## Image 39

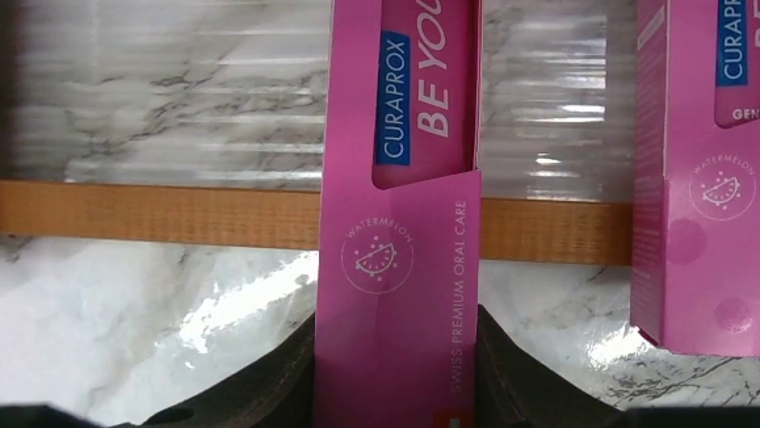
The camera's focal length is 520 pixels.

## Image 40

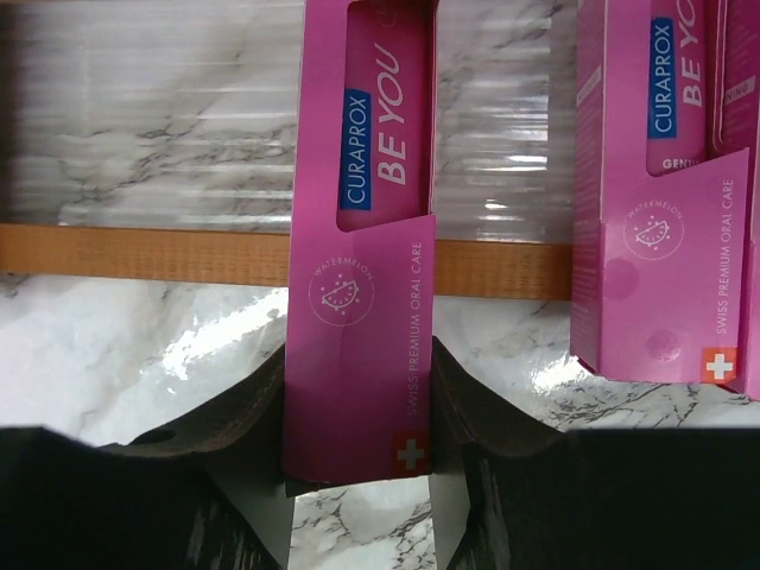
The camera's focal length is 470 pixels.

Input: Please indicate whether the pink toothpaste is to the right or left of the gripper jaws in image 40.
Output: right
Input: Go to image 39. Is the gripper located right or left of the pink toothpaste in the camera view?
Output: left
